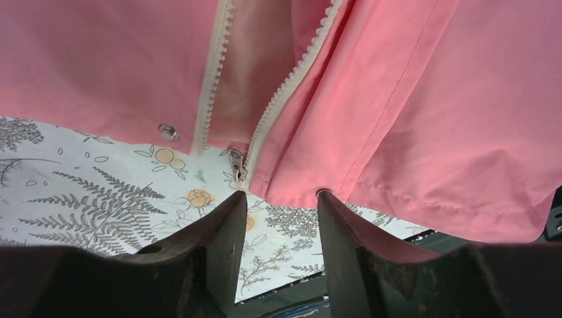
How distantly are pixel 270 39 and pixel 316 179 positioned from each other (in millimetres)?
77

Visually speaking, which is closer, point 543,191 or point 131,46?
point 131,46

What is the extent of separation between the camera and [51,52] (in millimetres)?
117

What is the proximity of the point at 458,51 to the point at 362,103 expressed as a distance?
0.04 metres

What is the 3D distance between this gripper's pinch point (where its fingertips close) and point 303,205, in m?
0.04

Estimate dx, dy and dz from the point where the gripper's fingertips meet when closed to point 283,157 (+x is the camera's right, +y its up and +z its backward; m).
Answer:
(0.000, 0.021, -0.002)

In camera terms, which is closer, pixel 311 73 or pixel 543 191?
pixel 311 73

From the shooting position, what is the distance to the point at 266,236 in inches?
9.70

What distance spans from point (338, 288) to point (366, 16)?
95 mm

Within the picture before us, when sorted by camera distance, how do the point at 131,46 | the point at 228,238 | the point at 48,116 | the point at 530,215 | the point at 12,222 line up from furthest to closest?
1. the point at 12,222
2. the point at 530,215
3. the point at 48,116
4. the point at 131,46
5. the point at 228,238

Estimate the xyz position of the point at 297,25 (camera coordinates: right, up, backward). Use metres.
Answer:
(0.006, 0.057, -0.119)

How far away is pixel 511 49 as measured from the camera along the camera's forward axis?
11.6 cm

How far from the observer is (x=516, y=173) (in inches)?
5.91

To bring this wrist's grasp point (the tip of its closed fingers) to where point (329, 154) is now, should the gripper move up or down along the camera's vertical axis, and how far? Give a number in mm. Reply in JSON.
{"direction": "up", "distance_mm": 22}

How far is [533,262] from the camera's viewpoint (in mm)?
33

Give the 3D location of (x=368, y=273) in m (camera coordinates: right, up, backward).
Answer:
(0.018, -0.024, -0.061)

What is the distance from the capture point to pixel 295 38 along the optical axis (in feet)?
0.40

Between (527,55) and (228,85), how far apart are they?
0.13 meters

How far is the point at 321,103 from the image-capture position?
0.12m

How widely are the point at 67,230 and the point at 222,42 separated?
0.21m

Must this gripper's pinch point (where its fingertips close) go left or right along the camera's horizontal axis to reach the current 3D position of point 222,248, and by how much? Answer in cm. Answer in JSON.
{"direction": "left", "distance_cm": 1.9}

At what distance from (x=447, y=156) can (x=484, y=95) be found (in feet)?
0.11

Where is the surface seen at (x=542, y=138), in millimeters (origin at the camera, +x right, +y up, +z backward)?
(127, 12, -139)

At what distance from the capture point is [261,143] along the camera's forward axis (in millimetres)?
144

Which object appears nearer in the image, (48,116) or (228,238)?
(228,238)

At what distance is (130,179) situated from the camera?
19.6 centimetres

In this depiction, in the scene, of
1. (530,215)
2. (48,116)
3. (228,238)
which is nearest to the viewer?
(228,238)
